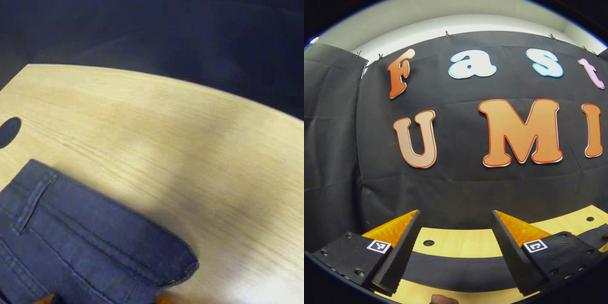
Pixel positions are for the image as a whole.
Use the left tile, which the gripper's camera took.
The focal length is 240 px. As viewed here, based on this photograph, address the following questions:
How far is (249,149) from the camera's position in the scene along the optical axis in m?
0.175

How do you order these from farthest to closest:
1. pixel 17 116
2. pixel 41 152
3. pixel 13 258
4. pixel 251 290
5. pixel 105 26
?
pixel 105 26, pixel 17 116, pixel 41 152, pixel 13 258, pixel 251 290

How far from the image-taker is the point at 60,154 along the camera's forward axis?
21.8cm

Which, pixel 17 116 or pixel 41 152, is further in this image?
pixel 17 116

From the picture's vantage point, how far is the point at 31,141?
0.244m

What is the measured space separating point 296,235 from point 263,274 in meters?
0.037

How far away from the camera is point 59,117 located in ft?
0.839

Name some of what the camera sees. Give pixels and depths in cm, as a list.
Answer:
- pale wooden worktop (215, 174): 16.9 cm
- jeans (60, 255): 13.9 cm

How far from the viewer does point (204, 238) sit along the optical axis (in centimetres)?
14.3

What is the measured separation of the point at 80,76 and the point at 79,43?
13.2cm

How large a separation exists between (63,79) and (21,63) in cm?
15.7

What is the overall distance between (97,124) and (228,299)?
8.05 inches

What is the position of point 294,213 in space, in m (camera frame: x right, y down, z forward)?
(0.102, 0.039, 0.137)

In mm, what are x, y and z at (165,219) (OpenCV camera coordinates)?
(11, 52, 157)

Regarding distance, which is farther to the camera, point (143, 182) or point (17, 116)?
point (17, 116)

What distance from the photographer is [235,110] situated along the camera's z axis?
0.660 feet

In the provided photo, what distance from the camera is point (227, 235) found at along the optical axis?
5.54 inches

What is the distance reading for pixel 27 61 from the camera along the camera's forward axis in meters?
0.386
